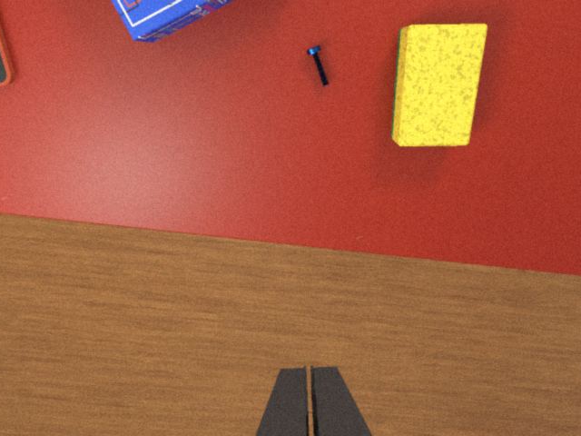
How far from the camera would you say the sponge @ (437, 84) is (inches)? ~10.9 in.
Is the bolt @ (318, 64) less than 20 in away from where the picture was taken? Yes.
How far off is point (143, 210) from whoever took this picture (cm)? ~36.0 cm.
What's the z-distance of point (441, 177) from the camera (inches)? ~13.3 in.
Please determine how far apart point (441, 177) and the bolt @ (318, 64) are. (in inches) ~5.9 in.
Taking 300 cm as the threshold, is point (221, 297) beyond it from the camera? No.
